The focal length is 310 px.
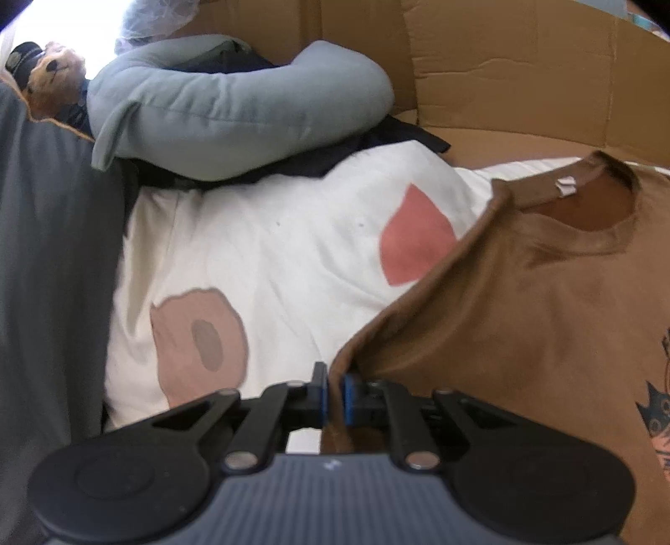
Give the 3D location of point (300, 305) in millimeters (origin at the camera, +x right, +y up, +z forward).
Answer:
(-19, -10, 190)

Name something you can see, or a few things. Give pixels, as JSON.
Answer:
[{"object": "brown T-shirt", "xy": [524, 302]}]

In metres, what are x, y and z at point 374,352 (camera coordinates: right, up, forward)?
(0.022, -0.032, 0.152)

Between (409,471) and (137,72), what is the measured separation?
315mm

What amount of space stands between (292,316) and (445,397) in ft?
0.39

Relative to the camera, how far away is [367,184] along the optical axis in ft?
0.69

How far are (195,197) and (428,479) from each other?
27.7cm

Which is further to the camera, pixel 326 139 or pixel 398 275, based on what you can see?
pixel 326 139

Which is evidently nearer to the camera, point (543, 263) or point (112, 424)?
point (543, 263)

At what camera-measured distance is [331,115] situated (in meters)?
0.22

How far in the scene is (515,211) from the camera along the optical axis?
0.18 m

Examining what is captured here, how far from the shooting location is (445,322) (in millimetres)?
155

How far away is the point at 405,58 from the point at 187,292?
399mm

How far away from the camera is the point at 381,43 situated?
0.31 meters

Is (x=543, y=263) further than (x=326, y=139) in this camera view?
No

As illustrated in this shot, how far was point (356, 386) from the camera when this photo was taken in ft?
0.35

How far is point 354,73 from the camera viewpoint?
0.761 ft

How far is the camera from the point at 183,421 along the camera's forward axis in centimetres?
7.4
